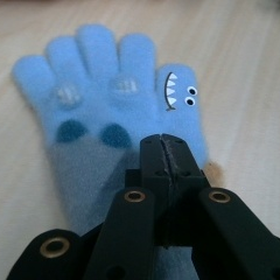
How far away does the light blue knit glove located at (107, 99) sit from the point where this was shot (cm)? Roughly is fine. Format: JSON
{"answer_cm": 11}
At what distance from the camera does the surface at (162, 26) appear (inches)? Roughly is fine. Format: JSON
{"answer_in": 6}
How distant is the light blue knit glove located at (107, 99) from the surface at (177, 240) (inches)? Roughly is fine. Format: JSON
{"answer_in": 3}
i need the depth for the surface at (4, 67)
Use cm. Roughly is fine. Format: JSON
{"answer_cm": 13}
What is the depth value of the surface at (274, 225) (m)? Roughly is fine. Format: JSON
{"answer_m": 0.11}
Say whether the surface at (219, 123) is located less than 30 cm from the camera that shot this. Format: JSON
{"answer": true}
